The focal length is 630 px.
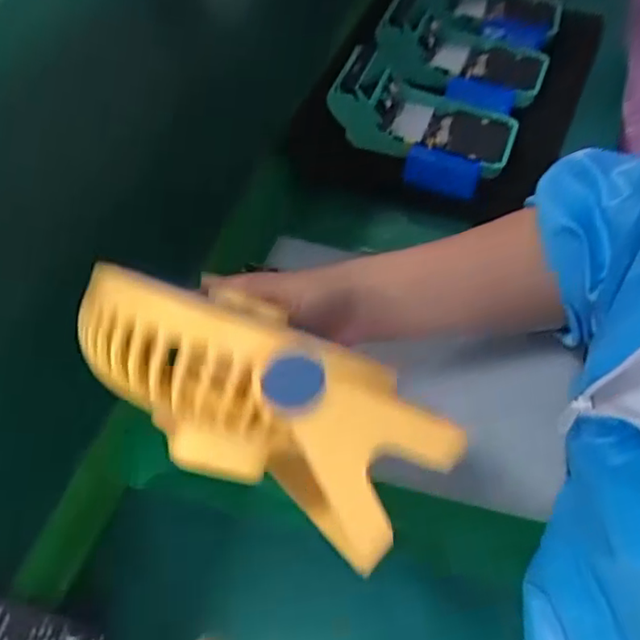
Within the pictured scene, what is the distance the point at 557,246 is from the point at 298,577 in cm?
29.7

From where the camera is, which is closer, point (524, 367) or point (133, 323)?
point (133, 323)

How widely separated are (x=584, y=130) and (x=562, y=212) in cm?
31.0

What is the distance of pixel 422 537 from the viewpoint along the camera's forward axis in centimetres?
40.7

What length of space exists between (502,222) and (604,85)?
1.114 feet

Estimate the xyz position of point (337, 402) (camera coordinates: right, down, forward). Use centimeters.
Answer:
(0.7, 3.3, 25.0)

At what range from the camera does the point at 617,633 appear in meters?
0.277

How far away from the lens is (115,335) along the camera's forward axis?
24.5 centimetres

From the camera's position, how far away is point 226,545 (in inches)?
17.98

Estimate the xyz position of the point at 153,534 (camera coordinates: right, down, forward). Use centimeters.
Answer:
(-11.7, 15.1, 44.3)

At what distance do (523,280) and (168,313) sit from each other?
0.271m

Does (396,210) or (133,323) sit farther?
(396,210)

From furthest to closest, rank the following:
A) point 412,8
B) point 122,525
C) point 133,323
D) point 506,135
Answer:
point 412,8 → point 506,135 → point 122,525 → point 133,323

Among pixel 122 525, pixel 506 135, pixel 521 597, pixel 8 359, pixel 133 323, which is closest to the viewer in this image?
pixel 133 323

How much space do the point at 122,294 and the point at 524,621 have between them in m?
0.296

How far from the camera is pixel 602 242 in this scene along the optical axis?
0.387 meters

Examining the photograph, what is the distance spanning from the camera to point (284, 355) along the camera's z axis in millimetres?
237

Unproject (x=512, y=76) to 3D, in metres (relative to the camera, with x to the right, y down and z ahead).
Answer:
(0.195, -0.248, 0.638)

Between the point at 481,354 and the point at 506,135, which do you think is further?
the point at 506,135

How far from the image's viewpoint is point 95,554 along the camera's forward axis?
424 mm

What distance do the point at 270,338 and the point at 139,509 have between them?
0.866 feet

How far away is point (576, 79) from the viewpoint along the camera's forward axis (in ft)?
2.104

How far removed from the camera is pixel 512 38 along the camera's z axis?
2.167ft
